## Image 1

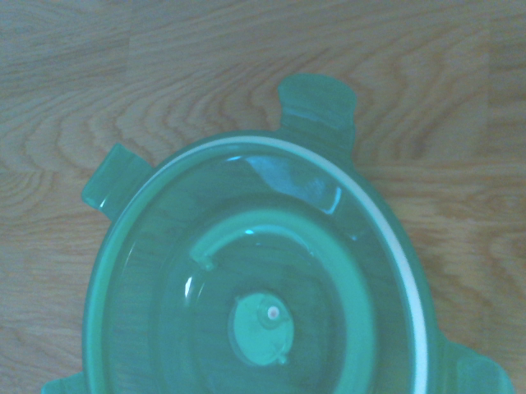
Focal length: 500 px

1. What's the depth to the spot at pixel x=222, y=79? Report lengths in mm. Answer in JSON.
{"result_mm": 244}
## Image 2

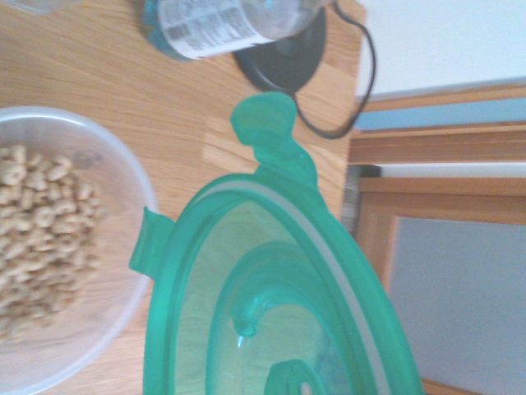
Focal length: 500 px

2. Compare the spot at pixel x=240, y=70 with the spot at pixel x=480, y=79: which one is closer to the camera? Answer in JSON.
{"result": "spot at pixel x=240, y=70"}
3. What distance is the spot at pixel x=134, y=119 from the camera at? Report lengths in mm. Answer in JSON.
{"result_mm": 415}
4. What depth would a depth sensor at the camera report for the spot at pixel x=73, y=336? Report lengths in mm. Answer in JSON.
{"result_mm": 350}
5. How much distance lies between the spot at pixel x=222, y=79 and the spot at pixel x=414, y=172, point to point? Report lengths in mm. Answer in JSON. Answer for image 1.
{"result_mm": 107}
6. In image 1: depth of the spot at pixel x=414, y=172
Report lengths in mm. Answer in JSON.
{"result_mm": 187}
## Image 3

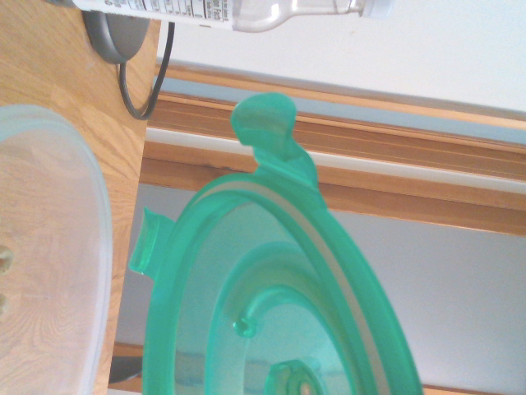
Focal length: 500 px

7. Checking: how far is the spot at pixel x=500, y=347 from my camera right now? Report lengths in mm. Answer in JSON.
{"result_mm": 1803}
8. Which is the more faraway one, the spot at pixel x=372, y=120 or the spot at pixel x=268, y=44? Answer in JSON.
{"result": "spot at pixel x=372, y=120"}
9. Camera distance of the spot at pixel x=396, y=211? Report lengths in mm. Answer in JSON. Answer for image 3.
{"result_mm": 1840}
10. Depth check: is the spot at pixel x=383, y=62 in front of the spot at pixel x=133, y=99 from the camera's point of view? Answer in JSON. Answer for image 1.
{"result": true}
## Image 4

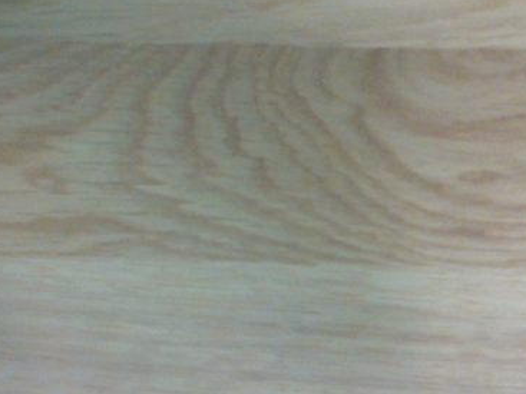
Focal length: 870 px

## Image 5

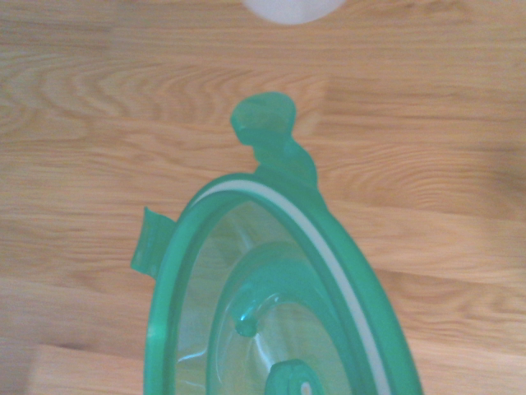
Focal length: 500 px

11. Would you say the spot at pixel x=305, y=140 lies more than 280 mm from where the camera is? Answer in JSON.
{"result": true}
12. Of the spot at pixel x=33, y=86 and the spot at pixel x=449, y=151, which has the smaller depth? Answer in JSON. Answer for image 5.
{"result": "spot at pixel x=449, y=151"}
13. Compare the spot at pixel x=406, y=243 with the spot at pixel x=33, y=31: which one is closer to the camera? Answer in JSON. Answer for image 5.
{"result": "spot at pixel x=406, y=243"}
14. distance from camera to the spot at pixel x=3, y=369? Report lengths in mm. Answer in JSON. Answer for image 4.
{"result_mm": 195}
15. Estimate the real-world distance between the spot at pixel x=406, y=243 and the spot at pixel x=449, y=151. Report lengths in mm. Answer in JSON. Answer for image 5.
{"result_mm": 79}
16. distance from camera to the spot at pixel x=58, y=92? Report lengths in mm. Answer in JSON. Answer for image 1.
{"result_mm": 316}
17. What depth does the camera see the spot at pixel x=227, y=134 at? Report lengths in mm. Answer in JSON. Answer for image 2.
{"result_mm": 491}
